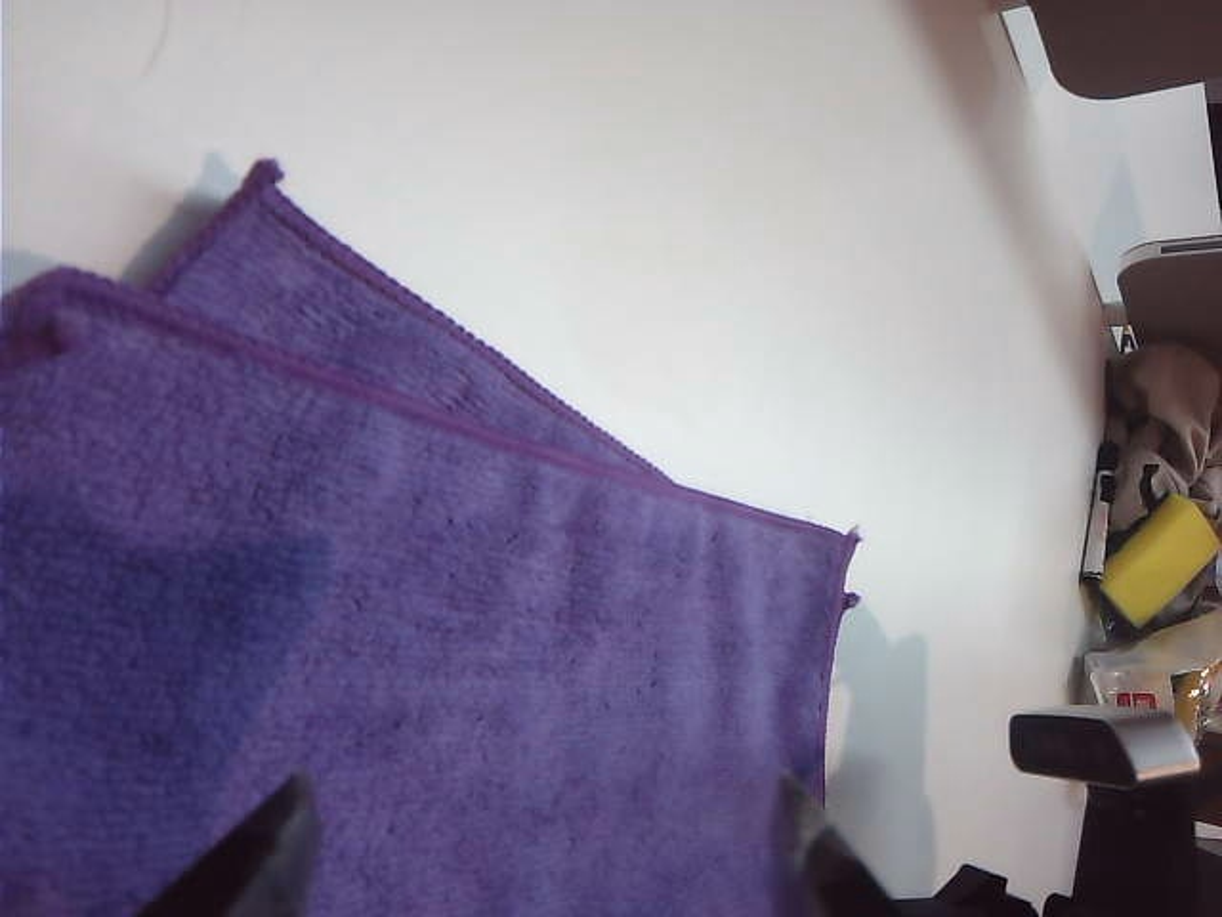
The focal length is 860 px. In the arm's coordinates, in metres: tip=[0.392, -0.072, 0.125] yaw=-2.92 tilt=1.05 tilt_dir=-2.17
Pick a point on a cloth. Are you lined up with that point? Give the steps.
Cloth: pixel (541, 663)
Spot straight below the gripper: (160, 712)
Error right in the picture ≈ 0.092 m
Error up in the picture ≈ 0.002 m
Picture right, in the arm's axes = (cos(yaw), sin(yaw)) = (cos(-2.92), sin(-2.92)) = (-0.976, -0.220)
Picture up, in the arm's axes = (-sin(yaw), cos(yaw)) = (0.220, -0.976)
Move = error right × picture right + error up × picture up = 0.092 × (-0.976, -0.220) + 0.002 × (0.220, -0.976) = (-0.089, -0.022) m
New position = tip + move = (0.392, -0.072) + (-0.089, -0.022) = (0.303, -0.094) m
Distance to move = √((-0.089)² + (-0.022)²) = 0.092 m
Lined up (within 0.02 m)? 0.092 ≥ 0.02, so no
